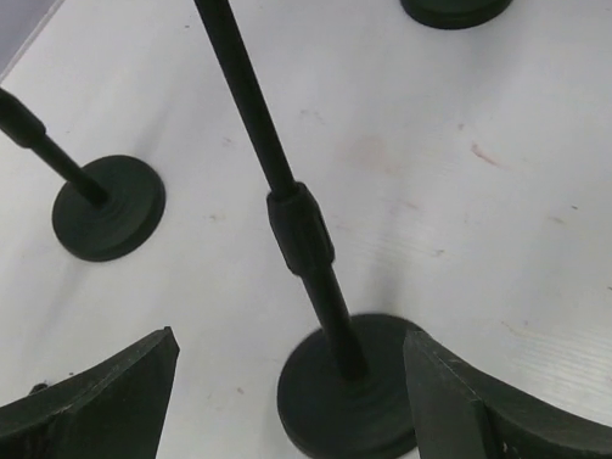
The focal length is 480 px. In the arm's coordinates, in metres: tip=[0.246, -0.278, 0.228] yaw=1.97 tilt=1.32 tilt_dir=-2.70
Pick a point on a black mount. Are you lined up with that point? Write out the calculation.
Black mount: pixel (107, 211)
Going straight down, the gripper lands at: (349, 423)
Gap right in the image: about -0.216 m
Gap up in the image: about 0.200 m
Image right, in the arm's axes = (cos(yaw), sin(yaw)) = (cos(1.97), sin(1.97)) = (-0.389, 0.921)
Image up, in the arm's axes = (-sin(yaw), cos(yaw)) = (-0.921, -0.389)
Move = gap right * image right + gap up * image up = -0.216 * (-0.389, 0.921) + 0.200 * (-0.921, -0.389) = (-0.100, -0.277) m
New position = tip + move = (0.246, -0.278) + (-0.100, -0.277) = (0.146, -0.555) m
Distance to move = sqrt((-0.100)^2 + (-0.277)^2) = 0.294 m
Lined up (within 0.02 m)? 0.294 >= 0.02, so no
